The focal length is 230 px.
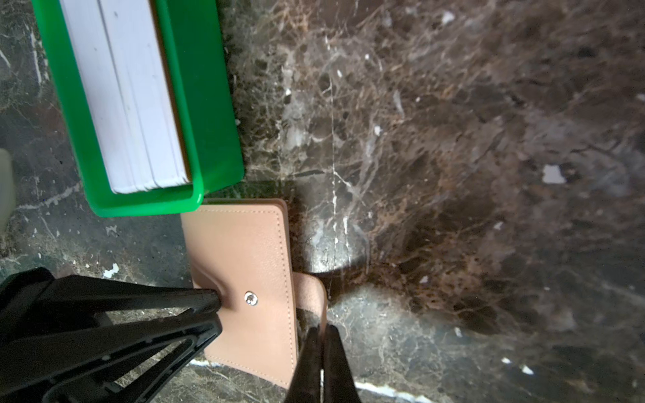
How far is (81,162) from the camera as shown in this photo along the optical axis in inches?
5.11

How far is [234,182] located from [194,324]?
0.075 metres

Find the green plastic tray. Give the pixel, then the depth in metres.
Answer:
[209,104], 0.108 metres

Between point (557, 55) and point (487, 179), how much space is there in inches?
1.69

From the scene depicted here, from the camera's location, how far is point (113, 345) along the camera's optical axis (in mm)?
101

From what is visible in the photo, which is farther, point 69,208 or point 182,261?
point 69,208

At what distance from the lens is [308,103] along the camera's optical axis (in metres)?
0.114

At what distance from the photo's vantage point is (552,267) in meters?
0.089

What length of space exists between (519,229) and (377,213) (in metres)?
0.056

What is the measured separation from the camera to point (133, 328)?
0.354ft

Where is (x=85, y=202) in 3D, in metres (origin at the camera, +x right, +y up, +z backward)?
(-0.222, 0.005, -0.213)

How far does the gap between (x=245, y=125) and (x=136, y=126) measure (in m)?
0.050

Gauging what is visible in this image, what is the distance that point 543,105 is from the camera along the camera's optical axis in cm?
8.2

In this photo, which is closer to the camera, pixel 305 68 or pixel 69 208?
pixel 305 68

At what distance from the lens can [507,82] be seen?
0.276 feet

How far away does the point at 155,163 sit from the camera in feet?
0.317

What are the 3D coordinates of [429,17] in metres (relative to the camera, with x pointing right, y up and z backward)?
(0.044, 0.070, -0.089)

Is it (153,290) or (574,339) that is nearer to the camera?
(574,339)
